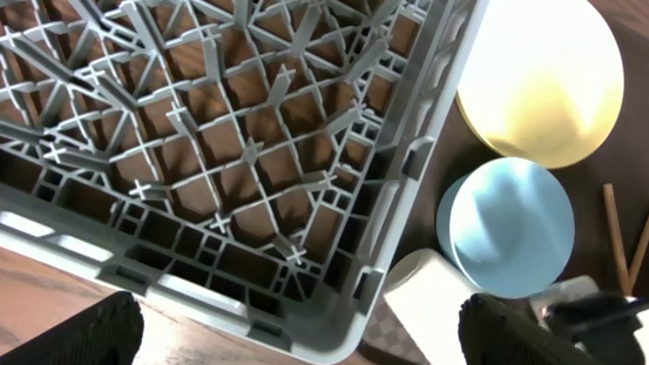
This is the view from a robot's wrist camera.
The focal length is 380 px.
**Question:** Where would you grab the blue bowl at [511, 223], its right or left side, to pull it in toward the middle of the image?
**Answer:** left

**Question:** If an object at the centre and the chopsticks at [616, 234] were listed from right to left, would the chopsticks at [616, 234] be listed before or after the centre object?
**Answer:** before

**Question:** Which vertical edge of the picture, left or right, is furthest from the blue bowl at [511, 223]?
**Answer:** left

